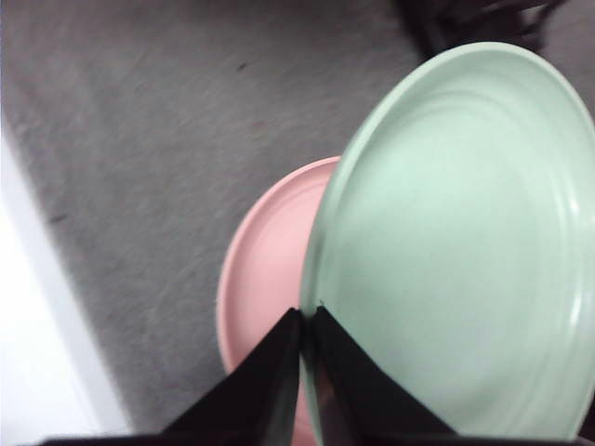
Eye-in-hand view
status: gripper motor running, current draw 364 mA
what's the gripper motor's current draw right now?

the gripper motor is drawing 364 mA.

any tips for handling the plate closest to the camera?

grip it firmly by the rim and keep it steady so it doesn't slip or knock the other plate.

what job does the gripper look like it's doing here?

moving or stacking plates

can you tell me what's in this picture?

a dark gripper is at the rim of a pale green plate, with a pink plate partly hidden behind it over a grey surface.

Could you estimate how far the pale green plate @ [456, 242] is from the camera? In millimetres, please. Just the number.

168

